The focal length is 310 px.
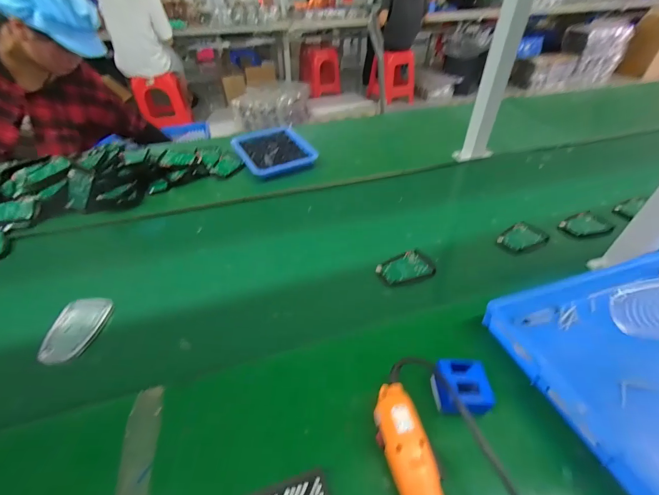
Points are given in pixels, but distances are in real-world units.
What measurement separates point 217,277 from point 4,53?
3.327ft

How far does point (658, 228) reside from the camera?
46.3 cm

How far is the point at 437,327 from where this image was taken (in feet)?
1.629

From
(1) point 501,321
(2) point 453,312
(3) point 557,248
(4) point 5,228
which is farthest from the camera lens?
(4) point 5,228

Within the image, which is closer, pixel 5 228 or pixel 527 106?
pixel 5 228

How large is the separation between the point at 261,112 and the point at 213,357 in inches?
104.10

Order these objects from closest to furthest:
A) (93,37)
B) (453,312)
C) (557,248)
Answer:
(453,312), (557,248), (93,37)

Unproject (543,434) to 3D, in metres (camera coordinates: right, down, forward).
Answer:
(0.242, 0.212, 0.355)

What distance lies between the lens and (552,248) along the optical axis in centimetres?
57.5

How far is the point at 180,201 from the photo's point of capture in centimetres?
71.4

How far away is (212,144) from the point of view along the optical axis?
0.908 meters

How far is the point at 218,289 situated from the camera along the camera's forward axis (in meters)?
0.521

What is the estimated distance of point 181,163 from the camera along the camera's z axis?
30.26 inches

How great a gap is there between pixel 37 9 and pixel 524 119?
1.521 meters

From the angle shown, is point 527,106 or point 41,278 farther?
point 527,106

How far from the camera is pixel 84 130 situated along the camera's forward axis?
43.72 inches

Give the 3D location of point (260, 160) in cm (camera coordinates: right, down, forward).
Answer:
(-17.8, -22.4, 80.6)

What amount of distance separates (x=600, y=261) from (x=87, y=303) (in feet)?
2.752

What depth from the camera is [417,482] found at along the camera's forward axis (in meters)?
0.286

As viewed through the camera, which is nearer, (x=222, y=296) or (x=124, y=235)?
(x=222, y=296)

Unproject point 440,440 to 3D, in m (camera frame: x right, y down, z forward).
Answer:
(0.130, 0.227, 0.368)

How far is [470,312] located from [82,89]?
137.8cm

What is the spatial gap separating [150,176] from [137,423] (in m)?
0.582
